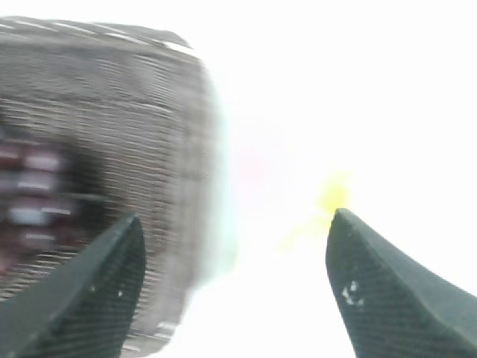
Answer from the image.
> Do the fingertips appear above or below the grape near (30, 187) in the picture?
below
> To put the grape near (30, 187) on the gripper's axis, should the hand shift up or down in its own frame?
down
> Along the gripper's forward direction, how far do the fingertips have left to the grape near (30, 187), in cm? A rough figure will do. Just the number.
15
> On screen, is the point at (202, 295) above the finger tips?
no
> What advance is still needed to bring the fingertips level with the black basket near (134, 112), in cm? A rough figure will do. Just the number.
19
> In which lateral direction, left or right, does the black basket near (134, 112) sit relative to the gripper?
left
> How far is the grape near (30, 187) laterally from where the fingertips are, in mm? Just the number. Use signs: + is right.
-151
